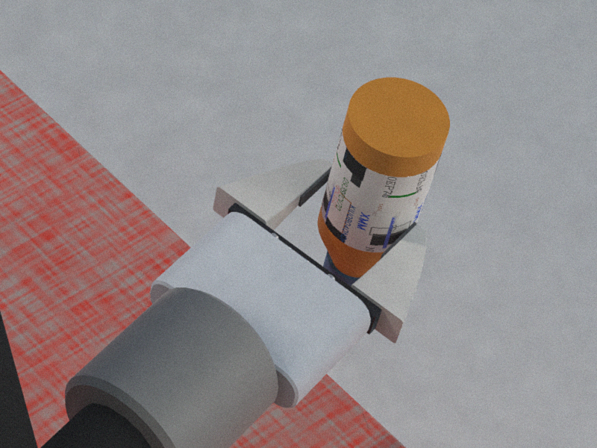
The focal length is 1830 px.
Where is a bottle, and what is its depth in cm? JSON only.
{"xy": [380, 172], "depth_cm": 85.3}
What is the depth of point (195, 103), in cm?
232.2
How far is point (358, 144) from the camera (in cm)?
84.9
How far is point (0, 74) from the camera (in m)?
1.162
